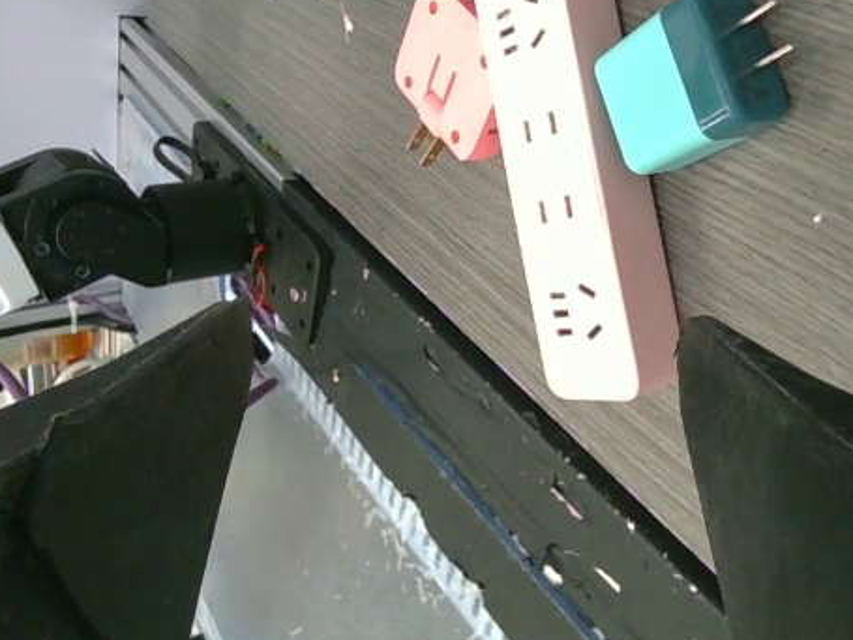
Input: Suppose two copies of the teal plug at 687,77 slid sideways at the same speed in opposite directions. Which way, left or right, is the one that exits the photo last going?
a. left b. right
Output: a.
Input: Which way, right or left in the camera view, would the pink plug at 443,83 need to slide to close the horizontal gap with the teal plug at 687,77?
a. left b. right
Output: b.
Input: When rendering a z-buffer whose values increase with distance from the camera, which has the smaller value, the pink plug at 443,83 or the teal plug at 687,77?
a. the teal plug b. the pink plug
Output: a.
